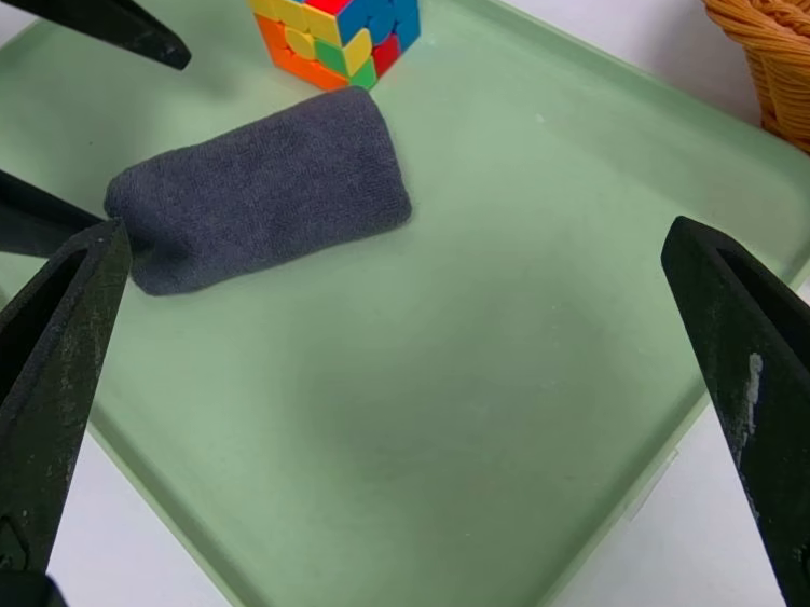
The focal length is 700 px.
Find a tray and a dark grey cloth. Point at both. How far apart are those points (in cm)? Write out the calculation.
Tray: pixel (393, 415), depth ~ 26.2 cm
Dark grey cloth: pixel (287, 189), depth ~ 27.0 cm
Difference across the image ~ 9.5 cm
Depth difference = 27.0 - 26.2 = 0.8 cm
Distance = sqrt(difference across the image**2 + depth difference**2) = sqrt(9.5**2 + 0.8**2) = 9.5 cm
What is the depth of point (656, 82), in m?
0.302
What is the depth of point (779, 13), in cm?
21.6
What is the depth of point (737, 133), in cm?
28.5
